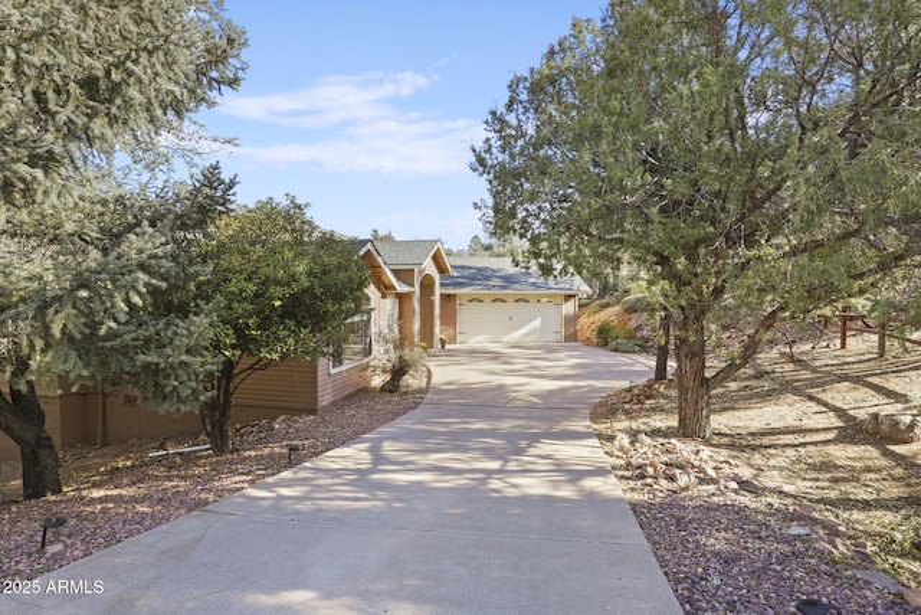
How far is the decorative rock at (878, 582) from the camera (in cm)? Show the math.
Opposite edges: (854, 569), (902, 591)
Actual span ≈ 37.3 cm
Span in pixels = √((902 - 854)² + (591 - 569)²) = 53 px
Focal length ≈ 540 px
Distance from the camera = focal length · actual span / span in pixels = 540 · 37.3 / 53 = 380.0 cm
